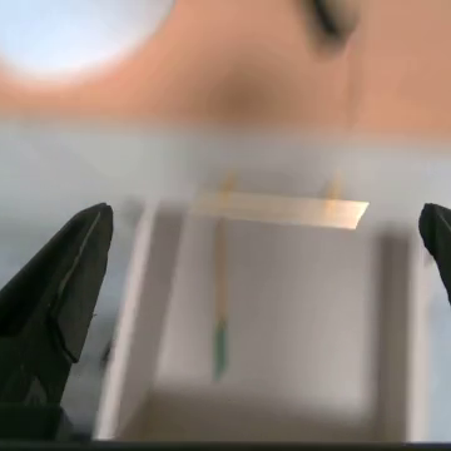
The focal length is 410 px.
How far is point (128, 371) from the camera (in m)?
0.501
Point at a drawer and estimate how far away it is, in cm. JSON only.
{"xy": [322, 381], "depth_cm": 57.5}
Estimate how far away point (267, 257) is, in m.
0.629
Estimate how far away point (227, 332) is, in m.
0.608
